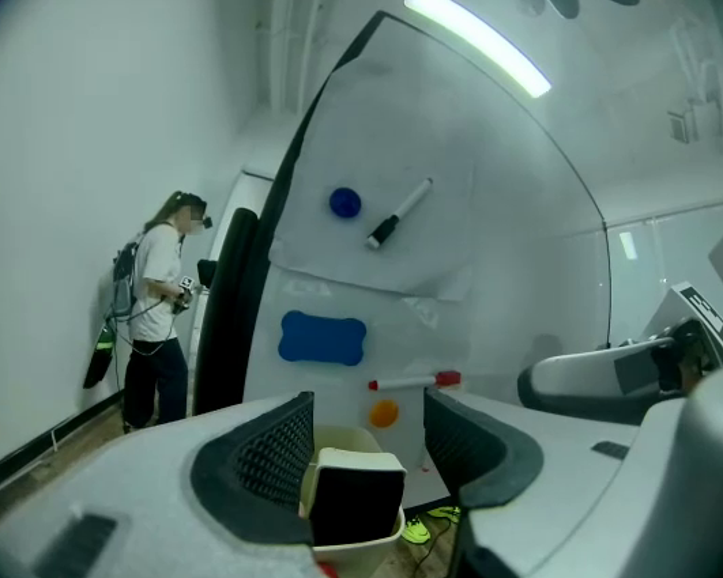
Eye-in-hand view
depth at the spot at (489, 361): 0.24 meters
depth at the red cap at (450, 380): 0.21 meters
camera-to-round blue magnet at (345, 203) distance: 0.18 meters
